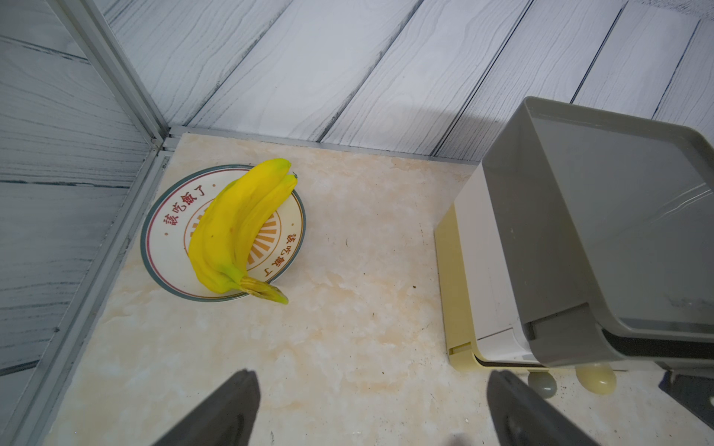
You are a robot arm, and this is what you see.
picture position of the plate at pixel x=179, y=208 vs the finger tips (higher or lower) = higher
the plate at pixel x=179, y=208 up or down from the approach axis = down
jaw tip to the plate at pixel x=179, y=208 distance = 36.6 centimeters
